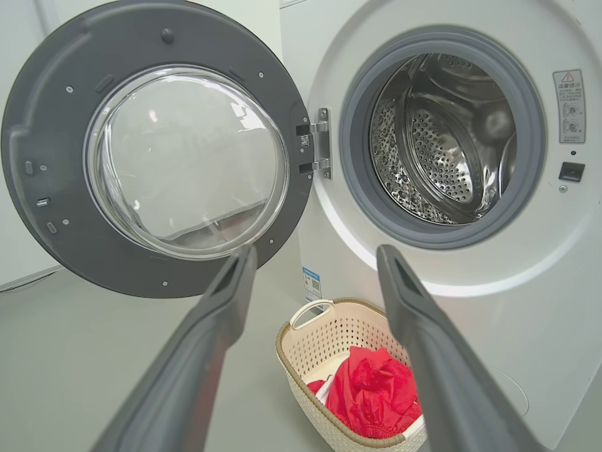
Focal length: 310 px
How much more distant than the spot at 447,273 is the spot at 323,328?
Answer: Relative to the spot at 447,273, the spot at 323,328 is further back by 142 mm.
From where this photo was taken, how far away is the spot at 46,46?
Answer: The spot at 46,46 is at a depth of 340 mm.
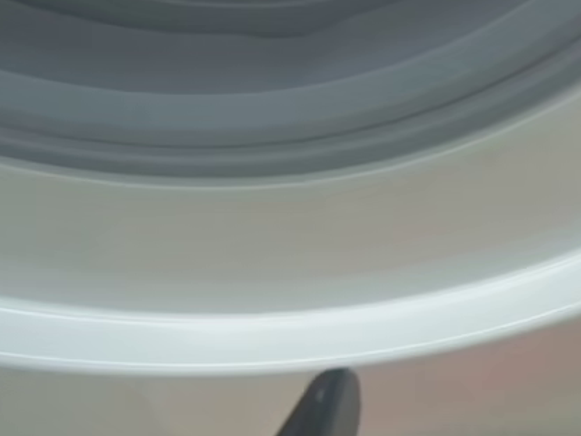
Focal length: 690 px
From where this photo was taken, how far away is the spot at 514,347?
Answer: The spot at 514,347 is at a depth of 229 mm.
